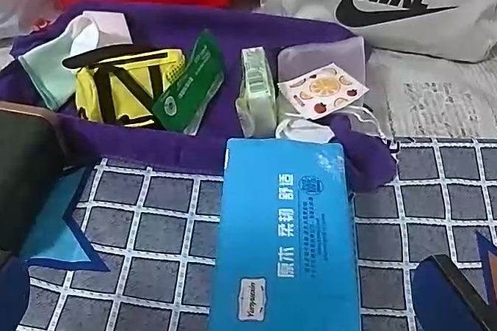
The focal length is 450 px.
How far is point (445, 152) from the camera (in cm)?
37.5
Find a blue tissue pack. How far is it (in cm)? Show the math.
Location: (286, 251)
Edges: (216, 253), (357, 253)
Size in pixels = 357 - 216 = 141 px
True size ≈ 8.7 cm
Distance from the camera = focal length × true size / size in pixels = 450 × 8.7 / 141 = 27.8 cm
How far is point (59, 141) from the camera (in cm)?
37.4
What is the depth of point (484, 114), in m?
0.43
